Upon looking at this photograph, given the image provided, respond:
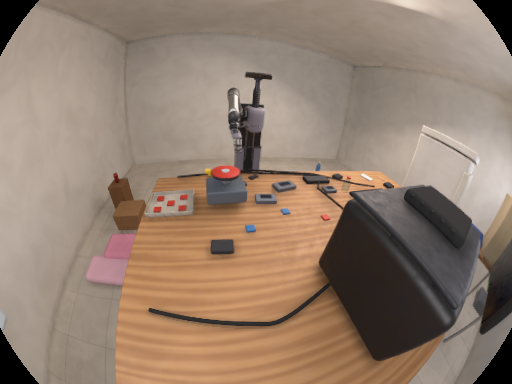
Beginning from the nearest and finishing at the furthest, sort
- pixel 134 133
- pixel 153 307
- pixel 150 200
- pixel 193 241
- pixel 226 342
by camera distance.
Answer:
pixel 226 342 < pixel 153 307 < pixel 193 241 < pixel 150 200 < pixel 134 133

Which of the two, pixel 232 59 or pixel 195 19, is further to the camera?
pixel 232 59

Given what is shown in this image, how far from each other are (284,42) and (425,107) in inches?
114.18

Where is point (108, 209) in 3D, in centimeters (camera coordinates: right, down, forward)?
(-206.6, 24.5, 182.5)

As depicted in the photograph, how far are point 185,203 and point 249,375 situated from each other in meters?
0.897

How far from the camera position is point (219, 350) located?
362 mm

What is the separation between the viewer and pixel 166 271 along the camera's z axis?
0.580 meters

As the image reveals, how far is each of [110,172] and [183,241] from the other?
2.522 meters

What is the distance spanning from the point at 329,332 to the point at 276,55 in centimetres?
388.0

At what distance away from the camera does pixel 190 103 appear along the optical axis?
282.2 centimetres

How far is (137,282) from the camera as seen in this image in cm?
50.4

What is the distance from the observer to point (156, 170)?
2.911 m

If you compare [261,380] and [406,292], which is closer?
[406,292]

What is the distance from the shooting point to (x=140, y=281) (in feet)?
1.679

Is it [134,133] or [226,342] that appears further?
[134,133]

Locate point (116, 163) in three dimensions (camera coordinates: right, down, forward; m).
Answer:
(-2.425, -0.495, 2.330)

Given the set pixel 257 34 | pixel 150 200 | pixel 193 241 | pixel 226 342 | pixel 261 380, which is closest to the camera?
pixel 261 380

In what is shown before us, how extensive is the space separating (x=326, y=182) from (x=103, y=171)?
2.934 meters

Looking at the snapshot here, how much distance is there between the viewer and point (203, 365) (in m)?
0.309

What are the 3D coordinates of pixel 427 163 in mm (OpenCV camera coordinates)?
(1373, -228, 902)

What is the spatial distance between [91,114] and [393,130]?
16.435 feet

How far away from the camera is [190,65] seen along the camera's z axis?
7.954 feet

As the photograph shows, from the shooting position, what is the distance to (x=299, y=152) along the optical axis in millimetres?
4006
